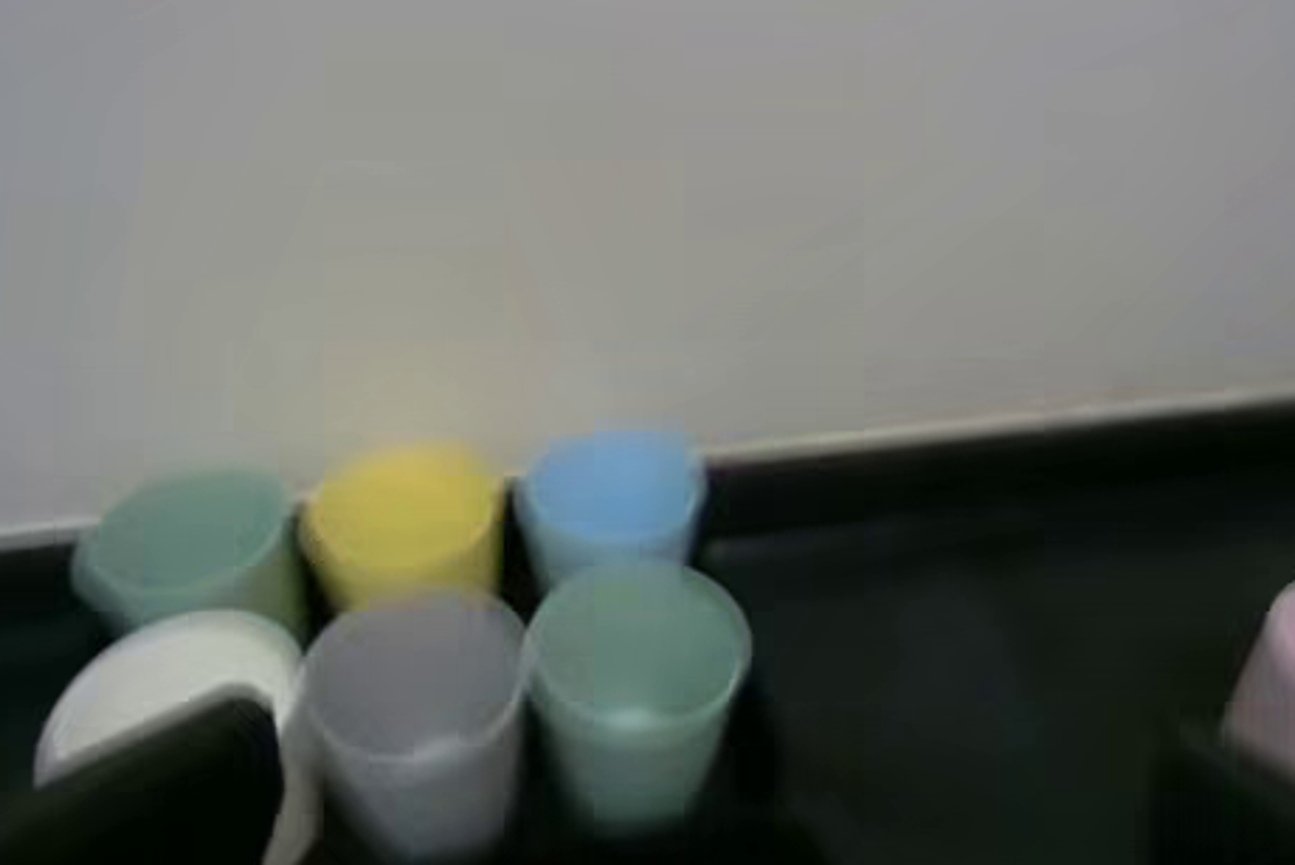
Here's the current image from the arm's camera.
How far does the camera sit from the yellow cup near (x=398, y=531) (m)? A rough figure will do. Around 0.36 metres
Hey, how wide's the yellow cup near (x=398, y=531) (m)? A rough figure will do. Around 0.07 metres
